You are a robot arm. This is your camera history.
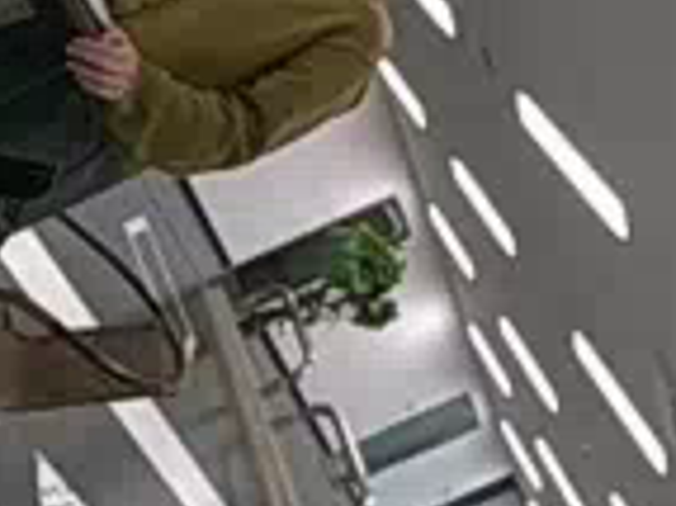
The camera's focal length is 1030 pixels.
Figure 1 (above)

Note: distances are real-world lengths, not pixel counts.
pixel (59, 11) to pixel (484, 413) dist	8.23 metres.
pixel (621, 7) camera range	4.42 metres.
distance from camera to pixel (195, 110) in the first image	1.54 metres.
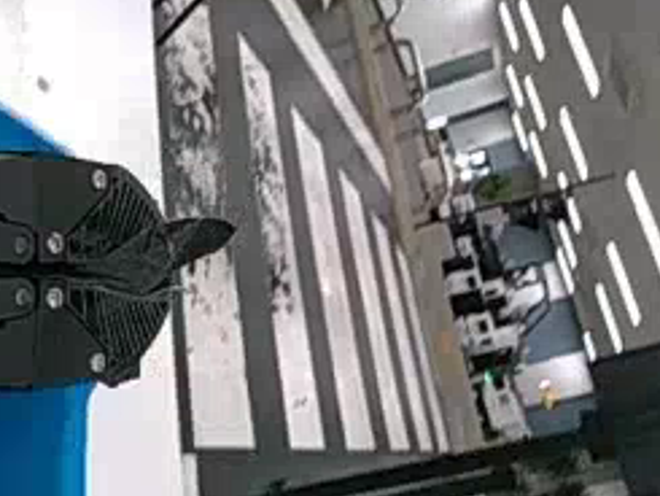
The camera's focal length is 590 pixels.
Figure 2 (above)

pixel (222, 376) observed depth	2.09 metres.
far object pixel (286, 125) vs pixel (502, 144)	Pixel (502, 144).
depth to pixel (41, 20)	0.46 metres.
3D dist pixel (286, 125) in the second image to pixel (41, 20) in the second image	3.28 metres.
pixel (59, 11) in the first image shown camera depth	1.35 metres.
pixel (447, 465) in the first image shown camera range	9.15 metres.
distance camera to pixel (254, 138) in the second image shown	3.08 metres.
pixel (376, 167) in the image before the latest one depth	9.66 metres.
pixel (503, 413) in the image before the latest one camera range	9.25 metres.
